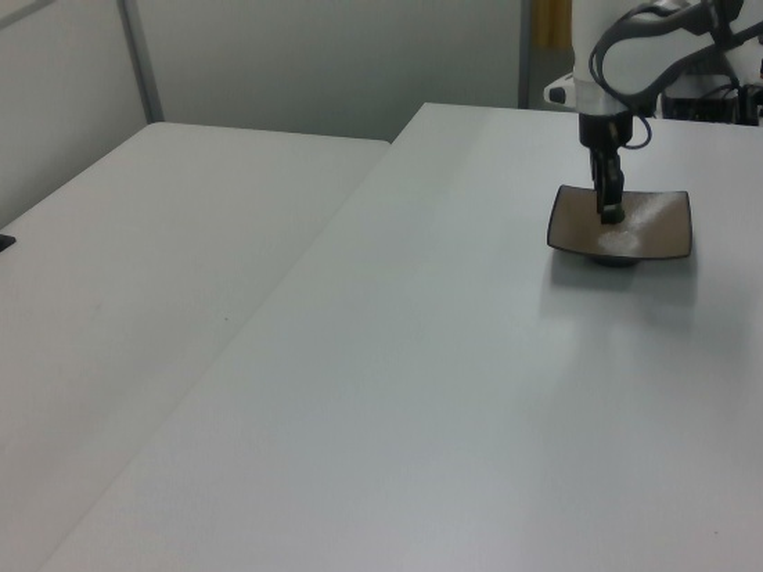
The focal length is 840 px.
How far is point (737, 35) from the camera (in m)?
0.951
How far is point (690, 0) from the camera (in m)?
1.077
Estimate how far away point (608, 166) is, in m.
1.221
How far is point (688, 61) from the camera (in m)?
0.991
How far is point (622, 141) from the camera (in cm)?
121.0
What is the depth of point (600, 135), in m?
1.203
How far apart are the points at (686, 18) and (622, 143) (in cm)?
25.7
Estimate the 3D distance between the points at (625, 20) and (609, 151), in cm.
18.5
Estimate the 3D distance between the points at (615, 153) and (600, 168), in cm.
3.8
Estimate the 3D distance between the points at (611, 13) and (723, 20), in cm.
18.2
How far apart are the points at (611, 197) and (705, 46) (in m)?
0.309
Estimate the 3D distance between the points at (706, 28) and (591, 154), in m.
0.320
